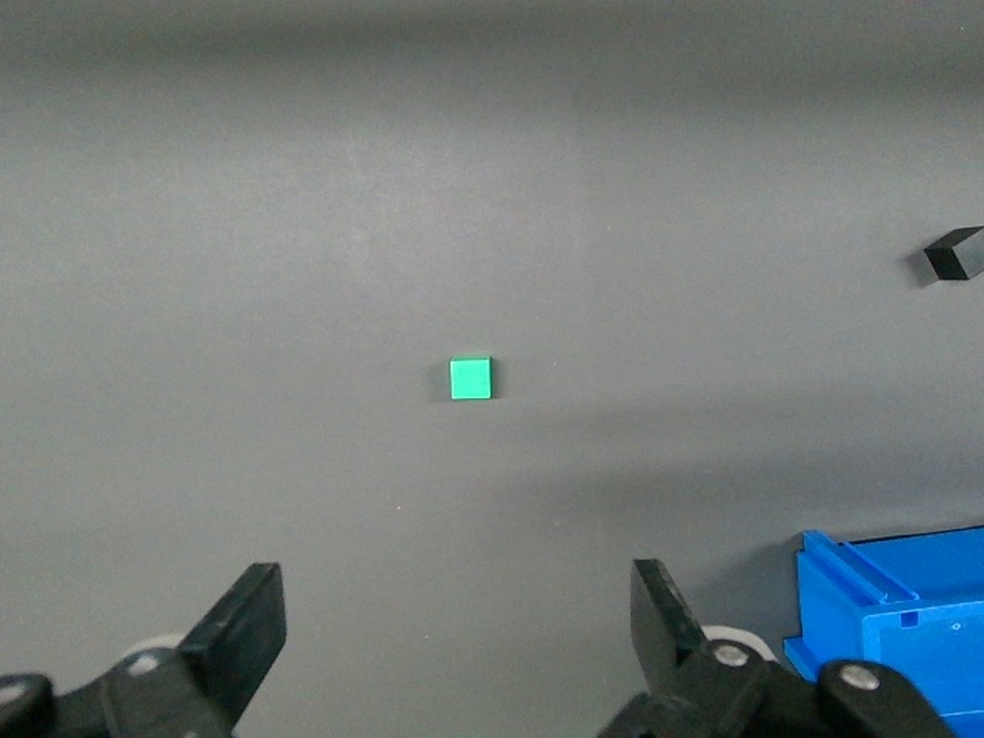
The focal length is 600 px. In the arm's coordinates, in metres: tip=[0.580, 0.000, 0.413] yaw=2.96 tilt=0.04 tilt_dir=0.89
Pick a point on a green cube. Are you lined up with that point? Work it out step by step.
Green cube: pixel (469, 369)
Spot straight below the gripper: (495, 384)
Gap right in the picture ≈ -0.023 m
Gap up in the picture ≈ 0.019 m
Picture right, in the arm's axes = (cos(yaw), sin(yaw)) = (cos(2.96), sin(2.96)) = (-0.984, 0.181)
Picture up, in the arm's axes = (-sin(yaw), cos(yaw)) = (-0.181, -0.984)
Move = gap right × picture right + gap up × picture up = -0.023 × (-0.984, 0.181) + 0.019 × (-0.181, -0.984) = (0.019, -0.023) m
New position = tip + move = (0.580, 0.000) + (0.019, -0.023) = (0.599, -0.023) m
Distance to move = √(0.019² + (-0.023)²) = 0.030 m
Lined up (within 0.02 m)? 0.030 ≥ 0.02, so no
